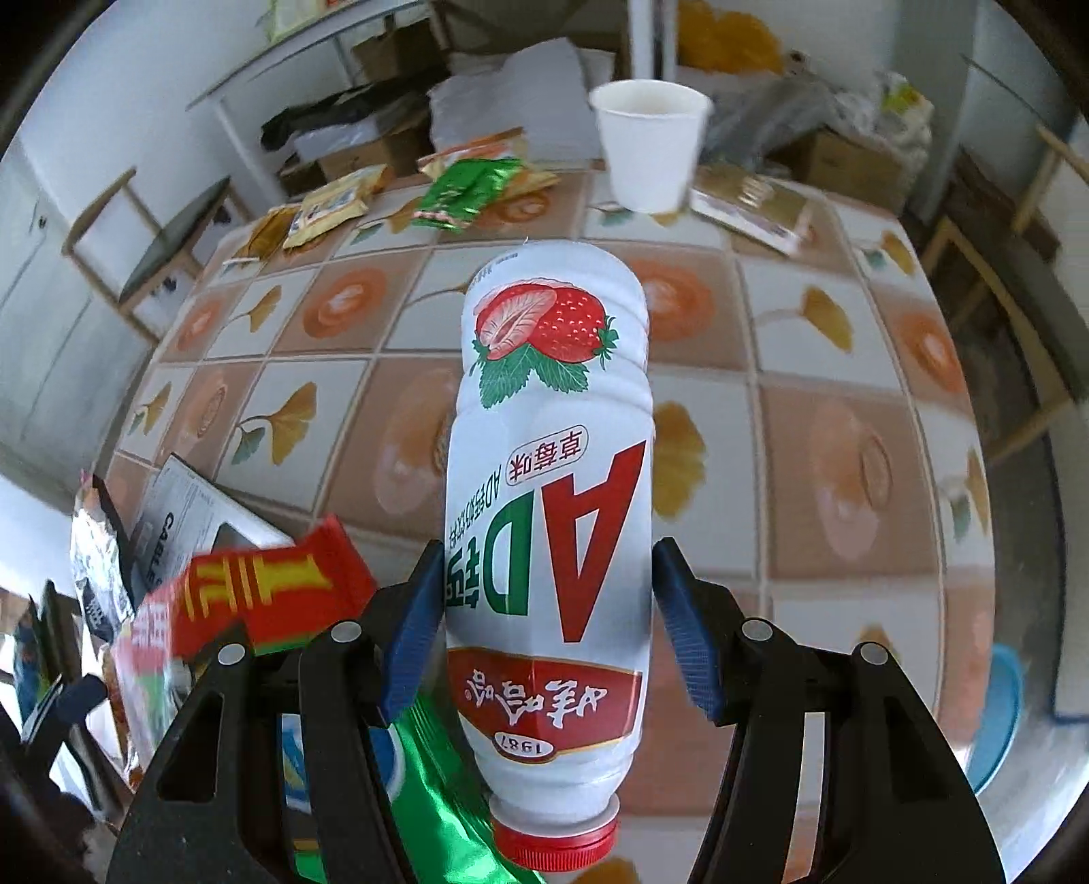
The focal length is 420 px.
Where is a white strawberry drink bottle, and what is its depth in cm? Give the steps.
Pixel: (552, 409)
Opposite edges: (445, 556), (651, 559)
Size in the image = √((651 − 445)² + (559 − 556)²) = 206 px
Real size ≈ 5.4 cm
Distance from the camera = focal length × real size ÷ size in the image = 420 × 5.4 ÷ 206 = 11.0 cm
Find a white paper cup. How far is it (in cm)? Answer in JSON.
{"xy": [651, 143], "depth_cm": 18.2}
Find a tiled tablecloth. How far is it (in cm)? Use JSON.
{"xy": [817, 409], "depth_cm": 17.7}
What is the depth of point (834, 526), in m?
0.15
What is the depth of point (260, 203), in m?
0.89
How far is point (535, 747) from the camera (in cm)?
8.5
